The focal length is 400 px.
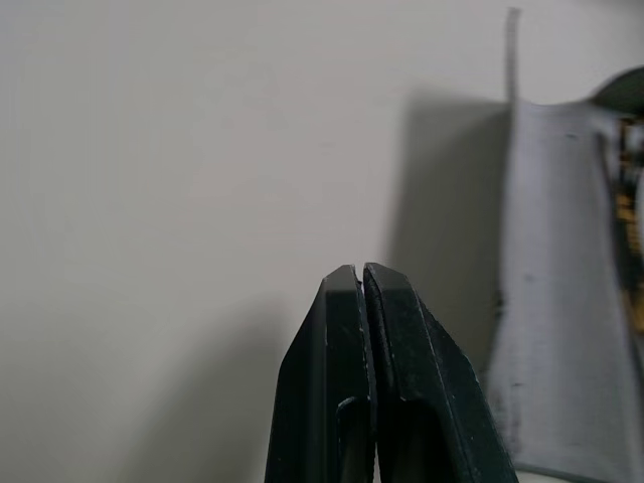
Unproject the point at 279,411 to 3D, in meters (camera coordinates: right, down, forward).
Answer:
(-0.006, 0.025, 0.059)

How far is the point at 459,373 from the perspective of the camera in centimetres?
6.2

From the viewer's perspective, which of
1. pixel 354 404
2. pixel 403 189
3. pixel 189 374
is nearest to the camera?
pixel 354 404

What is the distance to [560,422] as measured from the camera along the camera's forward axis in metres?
0.11

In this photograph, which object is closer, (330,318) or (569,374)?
(330,318)

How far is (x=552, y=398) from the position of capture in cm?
10.9

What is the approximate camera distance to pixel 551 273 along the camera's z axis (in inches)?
5.16

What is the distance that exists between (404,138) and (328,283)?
109 millimetres

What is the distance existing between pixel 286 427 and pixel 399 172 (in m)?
0.12

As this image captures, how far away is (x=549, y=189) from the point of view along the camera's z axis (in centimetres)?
15.0

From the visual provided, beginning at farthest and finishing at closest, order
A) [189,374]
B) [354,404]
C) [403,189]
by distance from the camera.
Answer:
1. [403,189]
2. [189,374]
3. [354,404]

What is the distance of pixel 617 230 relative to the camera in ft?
0.45

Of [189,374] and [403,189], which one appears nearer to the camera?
[189,374]

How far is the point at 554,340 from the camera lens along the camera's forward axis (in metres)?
0.12

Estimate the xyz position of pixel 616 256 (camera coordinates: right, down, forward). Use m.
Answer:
(0.100, 0.004, 0.133)

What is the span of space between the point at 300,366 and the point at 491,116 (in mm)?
157

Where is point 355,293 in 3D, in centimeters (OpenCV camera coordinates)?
(0.6, 0.9, 7.5)

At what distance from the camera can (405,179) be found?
15.6cm

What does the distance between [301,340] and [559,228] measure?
4.60 inches

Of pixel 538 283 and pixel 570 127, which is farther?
pixel 570 127

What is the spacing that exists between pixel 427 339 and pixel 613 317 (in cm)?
9.2

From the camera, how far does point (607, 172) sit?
15.2 cm
